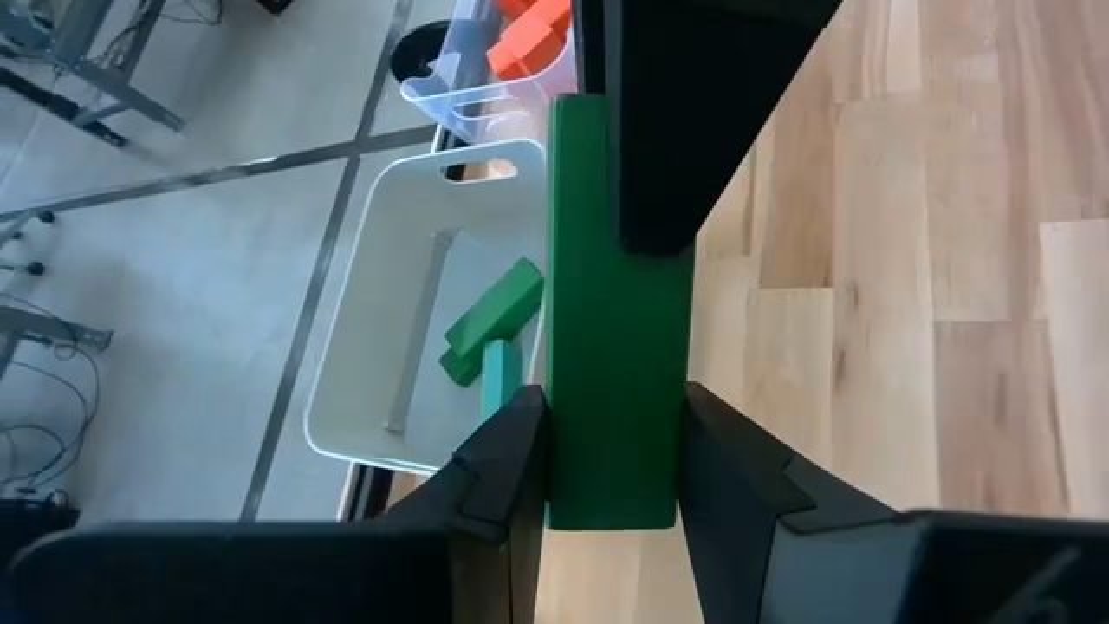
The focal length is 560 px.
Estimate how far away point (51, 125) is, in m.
4.001
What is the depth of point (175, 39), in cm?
348.9
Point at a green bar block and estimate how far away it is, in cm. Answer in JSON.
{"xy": [617, 293], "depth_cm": 9.1}
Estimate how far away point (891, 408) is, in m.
0.268
